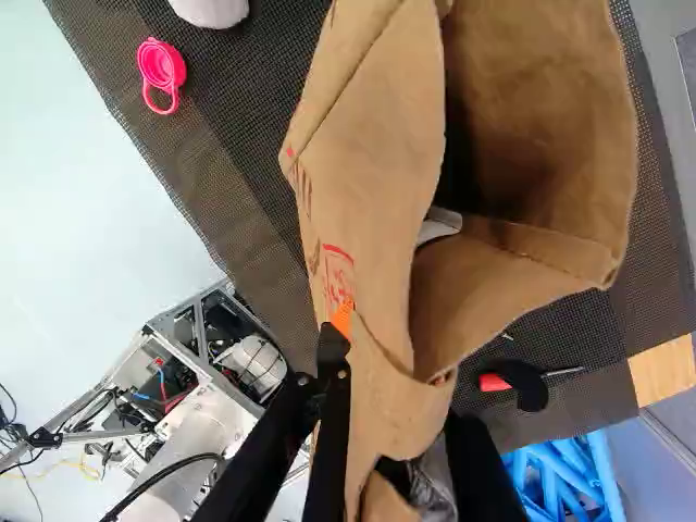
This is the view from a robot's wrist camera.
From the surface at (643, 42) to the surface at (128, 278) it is 164 centimeters.
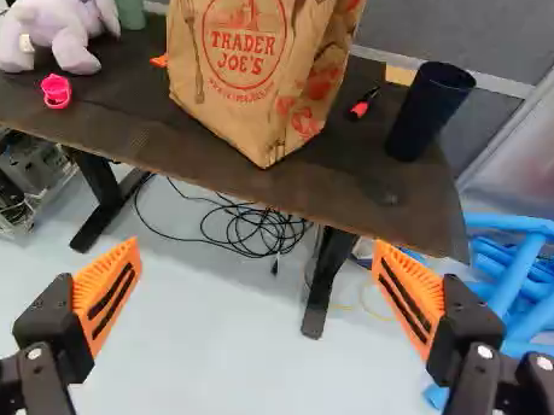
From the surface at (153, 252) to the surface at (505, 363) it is 108 centimeters.
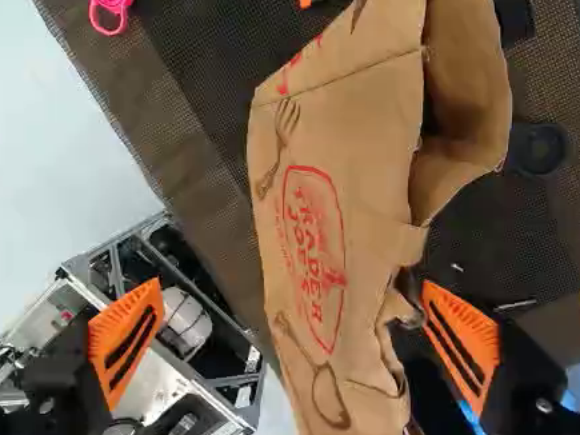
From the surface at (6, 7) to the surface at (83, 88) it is 34 centimeters.
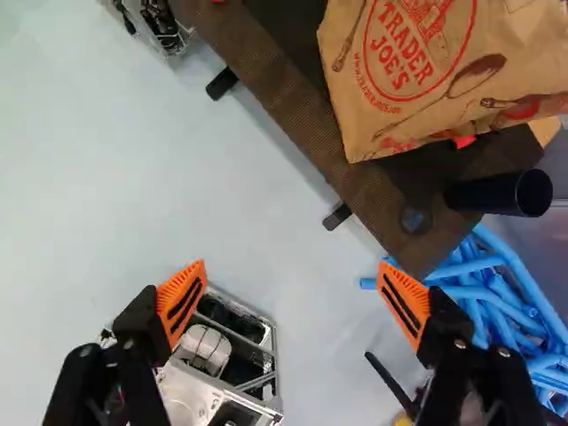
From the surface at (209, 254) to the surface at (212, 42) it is 87 centimeters.
